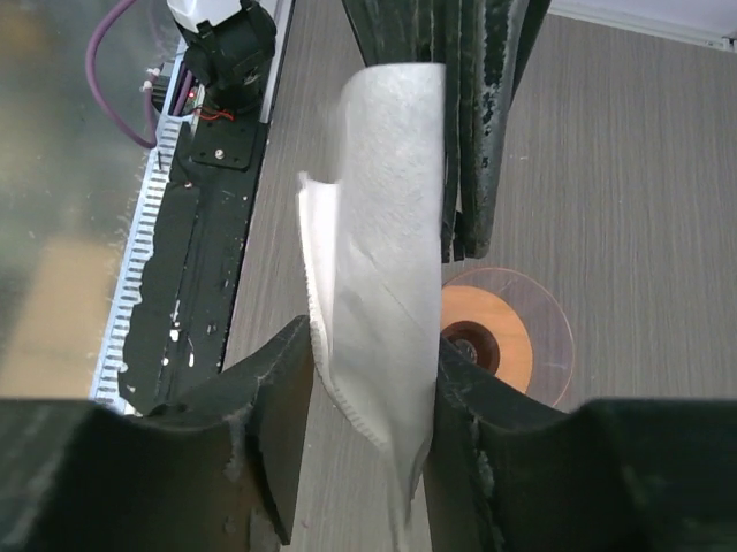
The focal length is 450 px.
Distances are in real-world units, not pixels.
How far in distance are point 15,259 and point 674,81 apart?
2.954 feet

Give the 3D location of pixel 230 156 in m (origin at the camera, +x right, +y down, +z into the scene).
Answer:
(-0.168, -0.143, 0.542)

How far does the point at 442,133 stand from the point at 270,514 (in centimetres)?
7.9

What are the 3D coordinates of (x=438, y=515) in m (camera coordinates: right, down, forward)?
(0.015, 0.052, 0.097)

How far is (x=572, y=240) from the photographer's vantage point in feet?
1.91

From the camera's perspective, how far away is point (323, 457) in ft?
1.60

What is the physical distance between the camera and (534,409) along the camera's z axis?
0.08 metres

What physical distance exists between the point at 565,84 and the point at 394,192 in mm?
657

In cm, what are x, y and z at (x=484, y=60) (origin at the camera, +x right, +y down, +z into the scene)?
(2.0, -3.7, 7.8)

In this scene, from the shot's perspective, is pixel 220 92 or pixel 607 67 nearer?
pixel 220 92

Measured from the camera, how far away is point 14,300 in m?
0.48

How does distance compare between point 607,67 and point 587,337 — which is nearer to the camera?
point 587,337

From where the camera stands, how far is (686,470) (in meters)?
0.03

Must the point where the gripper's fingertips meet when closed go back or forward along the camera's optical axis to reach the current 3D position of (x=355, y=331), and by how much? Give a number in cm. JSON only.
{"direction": "back", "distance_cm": 4.0}

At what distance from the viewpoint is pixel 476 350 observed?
404mm

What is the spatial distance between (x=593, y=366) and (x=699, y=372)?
146mm

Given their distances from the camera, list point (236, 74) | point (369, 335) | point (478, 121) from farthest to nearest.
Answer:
point (236, 74) > point (369, 335) > point (478, 121)

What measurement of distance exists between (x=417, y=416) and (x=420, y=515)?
1.443 feet

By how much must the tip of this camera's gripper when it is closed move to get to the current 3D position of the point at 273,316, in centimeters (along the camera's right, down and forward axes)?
(-10.7, 2.9, 36.5)

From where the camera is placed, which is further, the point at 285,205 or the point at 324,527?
the point at 285,205

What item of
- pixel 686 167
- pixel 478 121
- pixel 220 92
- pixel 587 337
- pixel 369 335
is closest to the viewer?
pixel 478 121

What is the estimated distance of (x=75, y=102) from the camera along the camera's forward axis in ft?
1.76

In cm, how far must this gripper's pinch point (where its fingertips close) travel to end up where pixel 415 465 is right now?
4.9

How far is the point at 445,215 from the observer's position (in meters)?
0.09

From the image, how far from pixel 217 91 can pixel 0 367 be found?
1.223 ft

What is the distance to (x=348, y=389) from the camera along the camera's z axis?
0.385 ft

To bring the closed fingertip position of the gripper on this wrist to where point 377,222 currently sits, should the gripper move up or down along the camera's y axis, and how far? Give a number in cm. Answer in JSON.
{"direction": "up", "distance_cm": 2.9}
